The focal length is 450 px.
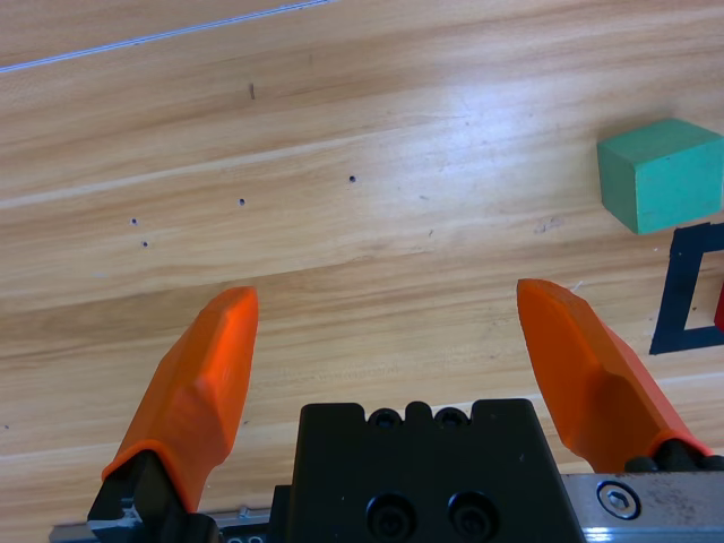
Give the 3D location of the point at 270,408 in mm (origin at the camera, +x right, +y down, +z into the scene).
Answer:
(-72, 108, 357)

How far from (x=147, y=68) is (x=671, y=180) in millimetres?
268

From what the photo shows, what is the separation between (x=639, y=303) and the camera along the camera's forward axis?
0.300 m

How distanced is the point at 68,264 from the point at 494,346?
0.971ft

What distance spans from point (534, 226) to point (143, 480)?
25.1 centimetres

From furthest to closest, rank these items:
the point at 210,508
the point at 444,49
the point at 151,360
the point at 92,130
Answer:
the point at 210,508 → the point at 151,360 → the point at 92,130 → the point at 444,49

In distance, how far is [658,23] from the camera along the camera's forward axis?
21.4 centimetres

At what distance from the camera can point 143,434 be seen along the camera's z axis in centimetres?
8.1

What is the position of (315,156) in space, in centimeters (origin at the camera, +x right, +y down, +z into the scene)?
(-2.6, -6.7, 25.1)

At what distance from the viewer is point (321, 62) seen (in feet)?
0.741

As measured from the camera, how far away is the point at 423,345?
0.321 meters

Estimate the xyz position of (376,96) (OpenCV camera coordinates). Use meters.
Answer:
(0.008, -0.094, 0.234)

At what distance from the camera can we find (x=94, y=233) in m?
0.278

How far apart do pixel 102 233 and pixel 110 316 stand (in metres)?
0.066

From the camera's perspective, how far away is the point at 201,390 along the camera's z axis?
9.6 centimetres

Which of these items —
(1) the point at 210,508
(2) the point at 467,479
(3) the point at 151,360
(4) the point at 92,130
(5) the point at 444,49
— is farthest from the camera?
(1) the point at 210,508

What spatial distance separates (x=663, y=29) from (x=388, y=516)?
0.854 feet

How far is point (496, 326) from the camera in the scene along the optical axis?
0.311m

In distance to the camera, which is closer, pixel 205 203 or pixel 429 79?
pixel 429 79

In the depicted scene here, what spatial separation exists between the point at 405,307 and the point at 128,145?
0.640 ft

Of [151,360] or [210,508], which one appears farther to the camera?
[210,508]

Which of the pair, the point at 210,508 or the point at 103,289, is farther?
the point at 210,508

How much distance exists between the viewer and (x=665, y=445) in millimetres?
81
